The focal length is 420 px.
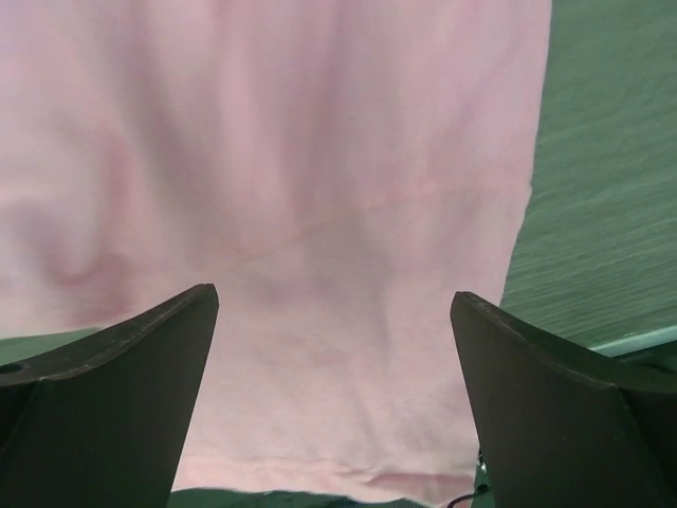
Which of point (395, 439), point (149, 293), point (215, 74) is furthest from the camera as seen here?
point (395, 439)

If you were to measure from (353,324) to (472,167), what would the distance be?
0.325ft

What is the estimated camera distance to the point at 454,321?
150 millimetres

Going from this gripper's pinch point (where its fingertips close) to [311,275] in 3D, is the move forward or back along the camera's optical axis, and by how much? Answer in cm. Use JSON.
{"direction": "forward", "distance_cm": 6.1}

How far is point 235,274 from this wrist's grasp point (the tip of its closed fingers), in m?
0.08

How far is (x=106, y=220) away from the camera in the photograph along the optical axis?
197 mm

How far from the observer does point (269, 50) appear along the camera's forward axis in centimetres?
18.4

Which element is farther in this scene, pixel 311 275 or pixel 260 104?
pixel 311 275

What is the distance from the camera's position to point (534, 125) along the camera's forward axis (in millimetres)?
200

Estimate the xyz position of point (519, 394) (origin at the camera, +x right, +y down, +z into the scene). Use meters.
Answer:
(0.042, 0.033, 0.096)

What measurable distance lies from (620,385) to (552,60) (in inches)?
6.95

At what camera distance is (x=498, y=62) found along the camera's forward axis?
0.627ft

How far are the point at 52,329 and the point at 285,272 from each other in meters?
0.12

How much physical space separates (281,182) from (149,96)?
2.74 inches

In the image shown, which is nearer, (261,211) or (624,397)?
(624,397)

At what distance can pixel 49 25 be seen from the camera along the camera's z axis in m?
0.17

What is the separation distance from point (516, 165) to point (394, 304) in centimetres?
9.3

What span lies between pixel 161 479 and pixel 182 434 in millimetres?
16

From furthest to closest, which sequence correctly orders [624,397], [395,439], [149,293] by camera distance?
[395,439], [149,293], [624,397]

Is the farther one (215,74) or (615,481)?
(215,74)

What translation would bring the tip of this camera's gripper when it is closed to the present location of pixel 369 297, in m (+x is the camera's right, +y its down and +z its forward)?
(0.018, 0.005, 0.066)

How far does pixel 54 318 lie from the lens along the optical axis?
20.7 cm

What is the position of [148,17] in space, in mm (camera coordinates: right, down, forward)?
(-83, -102, 177)

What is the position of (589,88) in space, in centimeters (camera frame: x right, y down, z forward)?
(12.0, -7.9, 19.7)

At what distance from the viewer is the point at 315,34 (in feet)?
0.60

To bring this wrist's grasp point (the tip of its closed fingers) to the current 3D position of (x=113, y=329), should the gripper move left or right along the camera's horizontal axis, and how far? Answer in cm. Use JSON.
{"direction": "left", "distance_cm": 5.3}

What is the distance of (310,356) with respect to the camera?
8.69 inches
